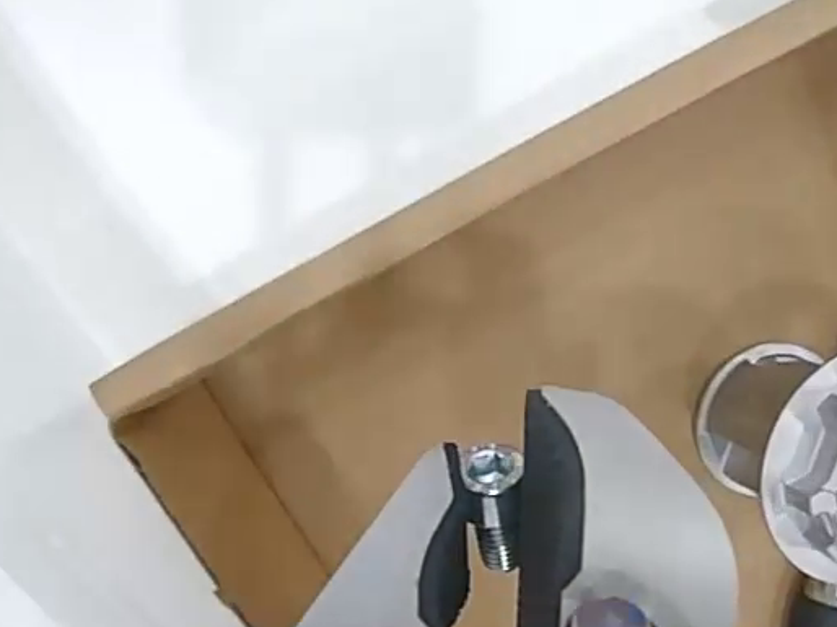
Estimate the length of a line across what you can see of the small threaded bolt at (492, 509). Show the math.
Real span ≈ 1.9 cm
Edges: (492, 443), (492, 570)
Apparent span = 570 - 443 = 127 px
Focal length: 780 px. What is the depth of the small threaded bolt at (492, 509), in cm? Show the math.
Depth = focal length × real span / apparent span = 780 × 1.9 / 127 = 11.7 cm
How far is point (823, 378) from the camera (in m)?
0.17
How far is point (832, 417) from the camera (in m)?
0.18
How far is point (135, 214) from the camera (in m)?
0.19
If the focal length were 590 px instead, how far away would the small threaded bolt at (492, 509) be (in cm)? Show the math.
Depth = focal length × real span / apparent span = 590 × 1.9 / 127 = 8.8 cm
